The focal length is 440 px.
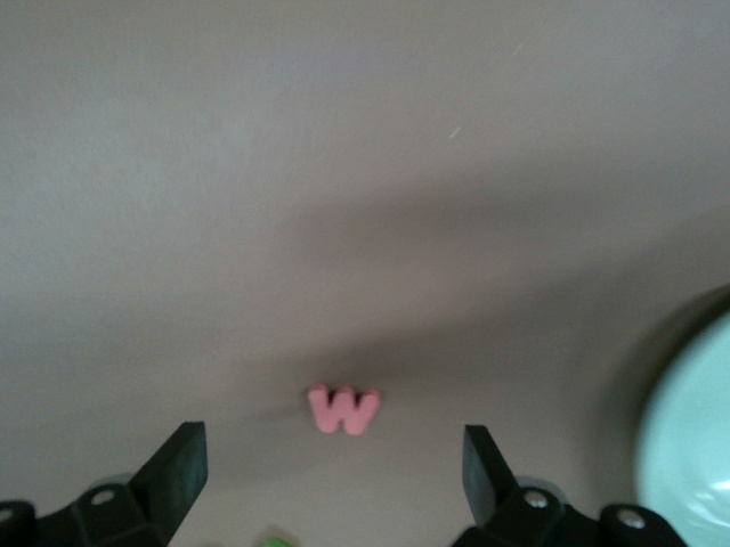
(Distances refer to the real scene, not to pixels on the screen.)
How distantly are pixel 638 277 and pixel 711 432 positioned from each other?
9.8 cm

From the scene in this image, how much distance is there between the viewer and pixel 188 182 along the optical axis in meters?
0.208

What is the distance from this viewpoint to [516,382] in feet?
0.775

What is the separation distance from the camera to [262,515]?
0.250 meters

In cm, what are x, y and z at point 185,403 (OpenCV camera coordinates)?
(-9.7, 6.8, 23.3)

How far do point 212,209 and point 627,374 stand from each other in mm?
232

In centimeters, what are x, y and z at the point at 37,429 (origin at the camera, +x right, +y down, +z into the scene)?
(-17.7, 8.2, 23.4)

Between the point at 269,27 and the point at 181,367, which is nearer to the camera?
the point at 269,27

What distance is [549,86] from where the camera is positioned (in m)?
0.203

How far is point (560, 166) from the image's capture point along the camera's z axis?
211 mm

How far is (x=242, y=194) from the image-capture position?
21.0cm

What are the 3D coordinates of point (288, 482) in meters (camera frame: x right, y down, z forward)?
(-0.045, 0.116, 0.246)

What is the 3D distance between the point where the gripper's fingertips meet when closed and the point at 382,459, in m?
0.093

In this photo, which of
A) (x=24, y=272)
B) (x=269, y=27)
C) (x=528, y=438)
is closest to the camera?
(x=269, y=27)

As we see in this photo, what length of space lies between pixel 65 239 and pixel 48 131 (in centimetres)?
5.0

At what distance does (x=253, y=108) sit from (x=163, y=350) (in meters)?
0.129

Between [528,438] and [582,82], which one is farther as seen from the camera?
[528,438]

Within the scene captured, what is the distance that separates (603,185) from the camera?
0.702 feet

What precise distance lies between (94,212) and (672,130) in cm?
28.0

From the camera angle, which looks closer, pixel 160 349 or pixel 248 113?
pixel 248 113

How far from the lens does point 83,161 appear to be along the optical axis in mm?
205

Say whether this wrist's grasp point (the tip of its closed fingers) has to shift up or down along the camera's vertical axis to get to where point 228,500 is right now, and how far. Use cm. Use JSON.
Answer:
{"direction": "down", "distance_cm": 6.8}

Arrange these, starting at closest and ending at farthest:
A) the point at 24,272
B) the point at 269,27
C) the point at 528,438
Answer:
1. the point at 269,27
2. the point at 24,272
3. the point at 528,438

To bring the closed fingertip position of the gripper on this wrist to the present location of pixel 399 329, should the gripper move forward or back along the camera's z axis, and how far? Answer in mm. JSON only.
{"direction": "forward", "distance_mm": 64}

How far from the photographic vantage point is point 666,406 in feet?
0.741

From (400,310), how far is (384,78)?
0.111 meters

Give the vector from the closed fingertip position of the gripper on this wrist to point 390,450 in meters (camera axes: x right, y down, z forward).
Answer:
(0.023, 0.037, 0.080)
